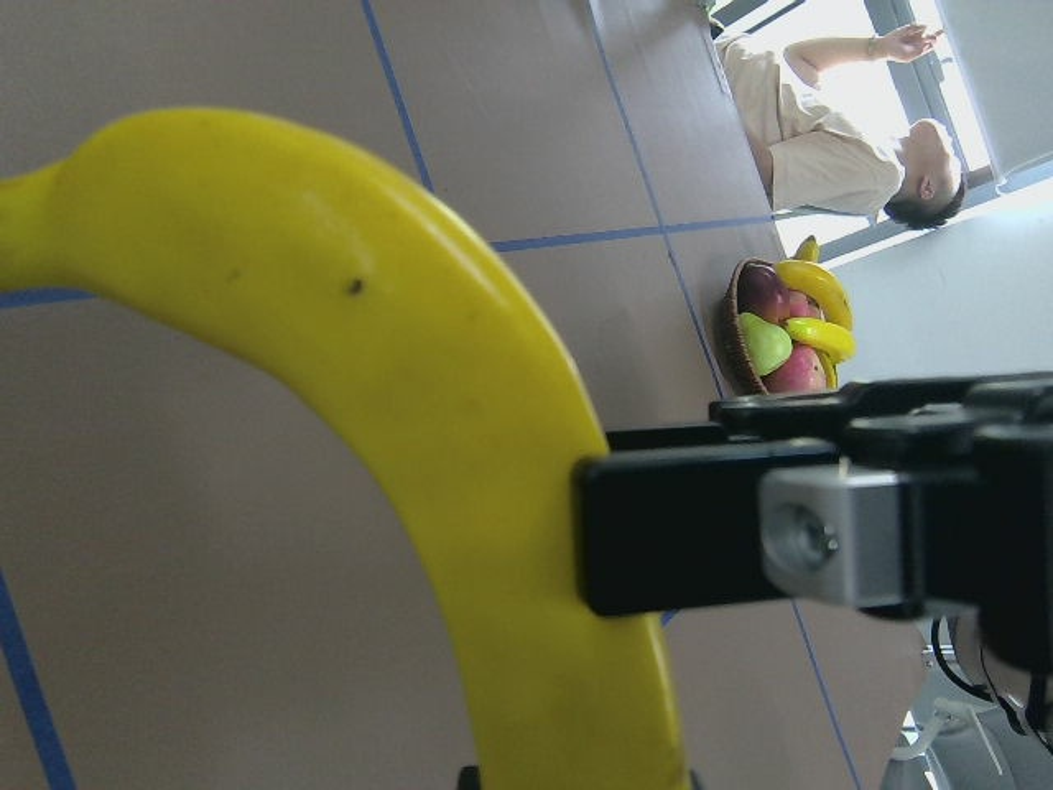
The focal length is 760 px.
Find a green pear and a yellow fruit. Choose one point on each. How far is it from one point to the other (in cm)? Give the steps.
Green pear: at (769, 346), depth ≈ 97.8 cm
Yellow fruit: at (247, 229), depth ≈ 11.0 cm
Difference across the image ≈ 35.3 cm
Depth difference = 97.8 - 11.0 = 86.8 cm
Straight-line distance = √(difference across the image² + depth difference²) = √(35.3² + 86.8²) = 93.7 cm
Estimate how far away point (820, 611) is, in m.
1.032
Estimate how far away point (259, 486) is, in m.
0.481
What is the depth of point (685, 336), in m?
0.945
